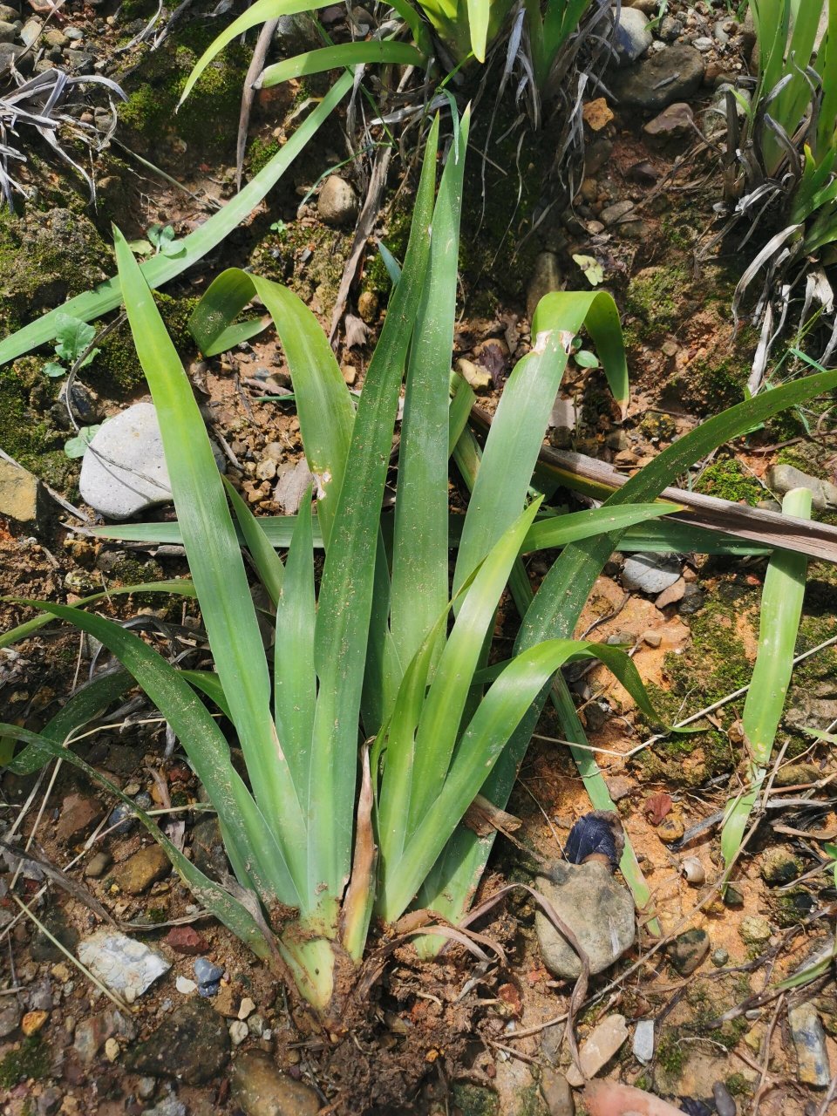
**Grasp planning: width of the tall grass blade near [214, 564], in centimeters? Round it. Answer in JSON.**
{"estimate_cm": 2}

**How wide is the long green leaf near [359, 559] where the fingers would close on it, in centimeters? Round it. Answer in JSON.**
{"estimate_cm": 2}

**From this vantage point, how far off is the tall grass blade near [214, 564], in centimeters? Round it. Answer in JSON.**
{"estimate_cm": 35}

